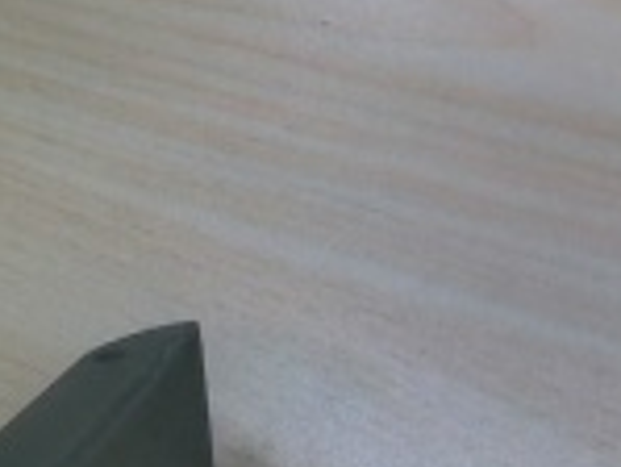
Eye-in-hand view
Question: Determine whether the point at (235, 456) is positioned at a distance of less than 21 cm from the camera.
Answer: Yep.

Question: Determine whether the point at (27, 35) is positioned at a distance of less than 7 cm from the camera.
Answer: Nope.

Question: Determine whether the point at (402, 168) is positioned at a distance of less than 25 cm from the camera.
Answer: Yep.

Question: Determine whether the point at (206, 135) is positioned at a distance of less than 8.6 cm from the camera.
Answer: Nope.

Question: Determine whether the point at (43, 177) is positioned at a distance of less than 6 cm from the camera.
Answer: Nope.

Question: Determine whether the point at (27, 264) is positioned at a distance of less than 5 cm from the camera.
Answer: Nope.

